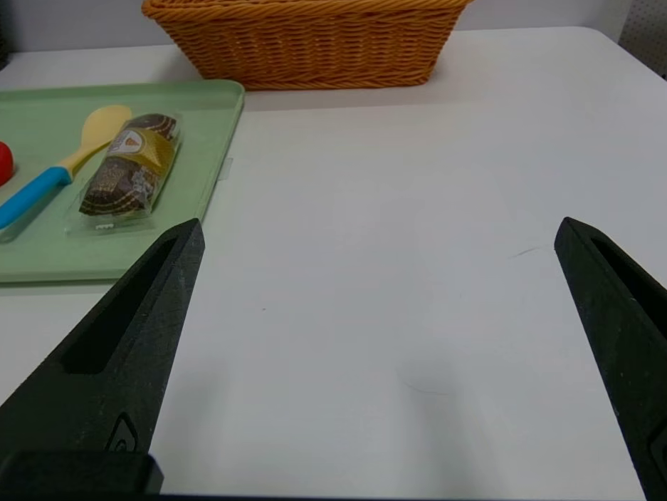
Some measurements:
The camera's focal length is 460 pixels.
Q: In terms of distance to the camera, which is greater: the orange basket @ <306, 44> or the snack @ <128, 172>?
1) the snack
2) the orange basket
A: 2)
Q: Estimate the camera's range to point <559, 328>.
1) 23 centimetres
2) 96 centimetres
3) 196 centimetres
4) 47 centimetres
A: 1)
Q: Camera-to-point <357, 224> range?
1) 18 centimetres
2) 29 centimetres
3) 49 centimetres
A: 2)
